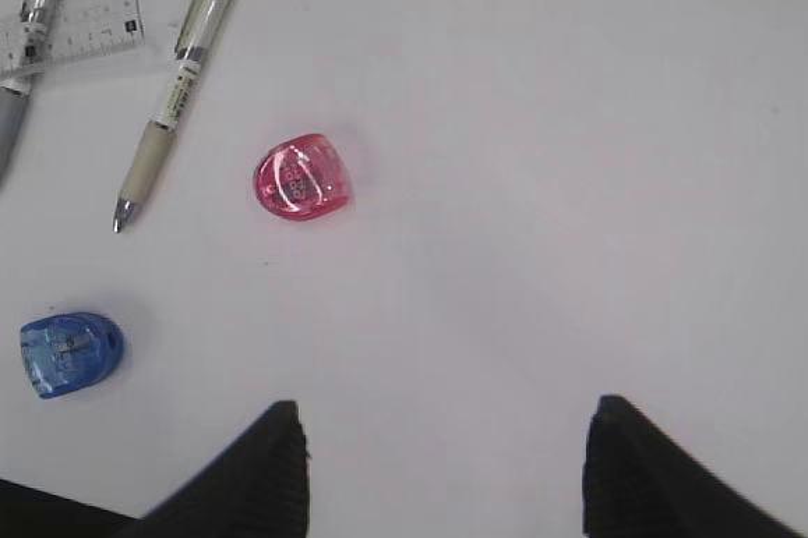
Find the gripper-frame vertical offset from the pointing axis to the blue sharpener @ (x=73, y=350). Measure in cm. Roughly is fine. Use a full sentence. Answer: In gripper coordinates, the vertical correction needed to align with the blue sharpener @ (x=73, y=350) is 9 centimeters down.
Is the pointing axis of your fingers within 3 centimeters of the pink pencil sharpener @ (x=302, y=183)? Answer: No
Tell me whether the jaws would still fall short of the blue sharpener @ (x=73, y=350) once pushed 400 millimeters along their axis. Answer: No
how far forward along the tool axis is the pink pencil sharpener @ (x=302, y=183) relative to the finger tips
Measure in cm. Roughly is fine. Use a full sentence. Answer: The forward offset of the pink pencil sharpener @ (x=302, y=183) from the gripper's fingertips along the gripper's axis is 21 centimeters.
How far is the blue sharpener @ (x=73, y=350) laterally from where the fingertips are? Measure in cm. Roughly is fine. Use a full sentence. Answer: Seen from the wrist camera, the blue sharpener @ (x=73, y=350) is offset from the fingertips by 16 centimeters left.
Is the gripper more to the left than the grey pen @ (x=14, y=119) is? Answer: No
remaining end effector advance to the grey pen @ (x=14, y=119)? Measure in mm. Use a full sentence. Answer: Moving straight along its axis, the tool tip reaches the level of the grey pen @ (x=14, y=119) after 231 millimeters.
